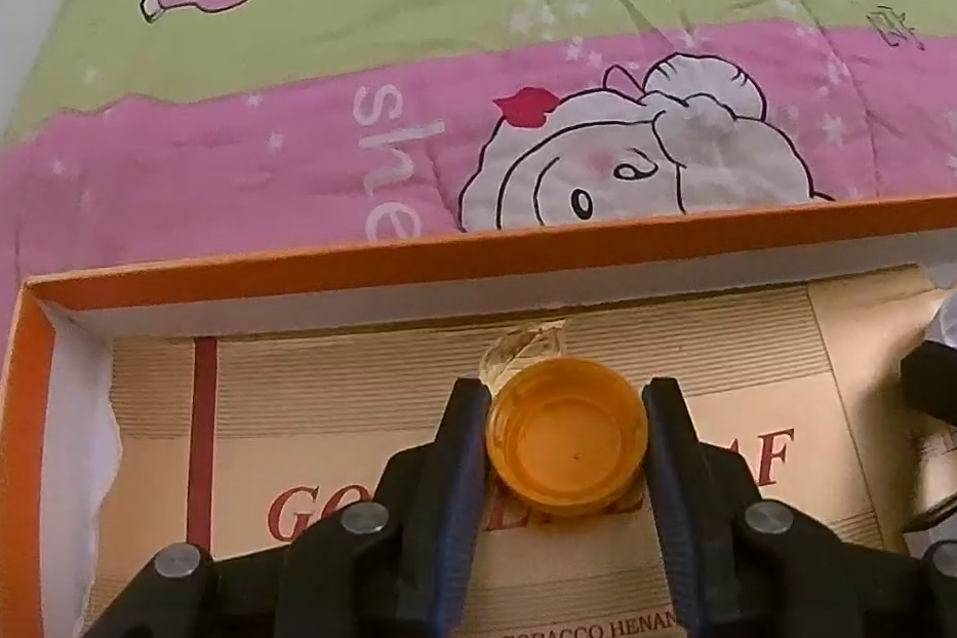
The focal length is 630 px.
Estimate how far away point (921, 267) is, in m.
0.153
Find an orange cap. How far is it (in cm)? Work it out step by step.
Location: (567, 432)
Opposite edges: (547, 513), (585, 360)
Apparent size = sqrt((585 - 547)**2 + (513 - 360)**2) = 158 px
Real size ~ 3.1 cm
Depth = focal length * real size / apparent size = 630 * 3.1 / 158 = 12.4 cm
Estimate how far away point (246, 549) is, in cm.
10.7
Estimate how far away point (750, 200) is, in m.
0.164
